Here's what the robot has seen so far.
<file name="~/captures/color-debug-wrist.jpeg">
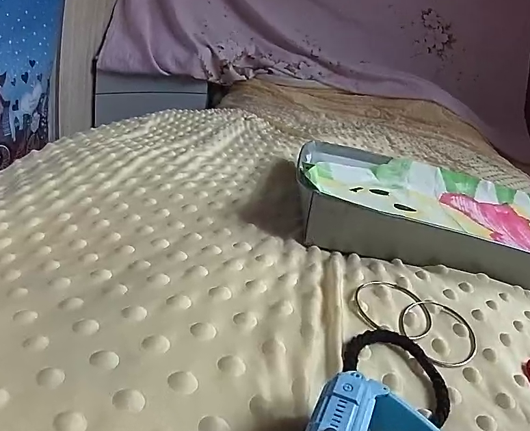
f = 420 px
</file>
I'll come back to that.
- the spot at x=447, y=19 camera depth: 1575 mm
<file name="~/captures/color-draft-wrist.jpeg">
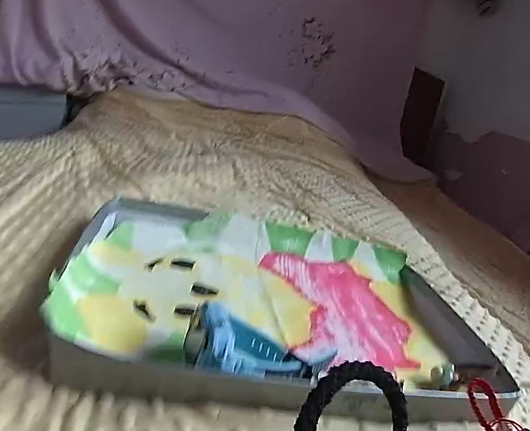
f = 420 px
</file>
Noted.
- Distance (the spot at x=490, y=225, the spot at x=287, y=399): 1422 mm
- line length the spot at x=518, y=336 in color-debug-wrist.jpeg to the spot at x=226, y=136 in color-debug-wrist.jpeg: 413 mm
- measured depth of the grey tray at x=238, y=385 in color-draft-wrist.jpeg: 208 mm
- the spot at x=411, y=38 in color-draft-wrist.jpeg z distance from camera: 1726 mm
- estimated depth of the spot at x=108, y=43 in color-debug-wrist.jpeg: 1359 mm
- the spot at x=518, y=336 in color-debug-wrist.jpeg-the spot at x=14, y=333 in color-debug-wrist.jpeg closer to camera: the spot at x=14, y=333 in color-debug-wrist.jpeg
